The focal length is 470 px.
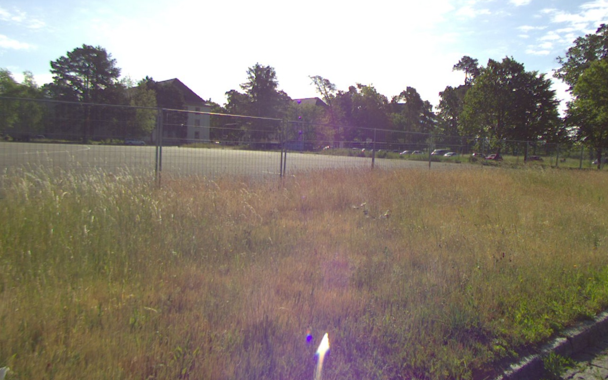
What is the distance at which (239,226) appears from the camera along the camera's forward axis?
234 inches

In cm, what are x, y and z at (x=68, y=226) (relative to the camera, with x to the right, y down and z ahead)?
(-265, 39, 525)

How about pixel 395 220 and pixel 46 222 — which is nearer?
pixel 46 222

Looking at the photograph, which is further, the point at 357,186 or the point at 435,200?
the point at 357,186

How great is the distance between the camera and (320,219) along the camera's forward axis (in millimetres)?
7635

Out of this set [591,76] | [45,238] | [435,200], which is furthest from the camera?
[591,76]

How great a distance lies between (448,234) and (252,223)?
2.64 m

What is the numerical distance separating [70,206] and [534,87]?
165ft

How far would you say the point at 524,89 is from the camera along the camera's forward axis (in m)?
47.5

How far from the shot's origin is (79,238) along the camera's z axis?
4.77 m

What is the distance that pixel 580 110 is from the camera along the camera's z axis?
146 ft

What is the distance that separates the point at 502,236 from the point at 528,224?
61.4 inches

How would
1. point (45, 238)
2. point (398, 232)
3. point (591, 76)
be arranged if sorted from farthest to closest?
point (591, 76)
point (398, 232)
point (45, 238)

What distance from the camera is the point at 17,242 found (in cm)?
458

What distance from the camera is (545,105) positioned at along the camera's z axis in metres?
46.9

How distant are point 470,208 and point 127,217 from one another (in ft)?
19.1

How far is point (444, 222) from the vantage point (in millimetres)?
7225

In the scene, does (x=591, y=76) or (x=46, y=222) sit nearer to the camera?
(x=46, y=222)

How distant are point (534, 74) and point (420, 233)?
48.9 metres

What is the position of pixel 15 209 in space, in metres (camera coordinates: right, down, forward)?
(-2.86, 0.18, 4.63)

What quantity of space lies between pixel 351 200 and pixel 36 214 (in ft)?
19.2

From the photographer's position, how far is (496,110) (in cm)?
5387

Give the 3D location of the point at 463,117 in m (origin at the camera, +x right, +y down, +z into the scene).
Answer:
(19.05, -8.37, 55.50)
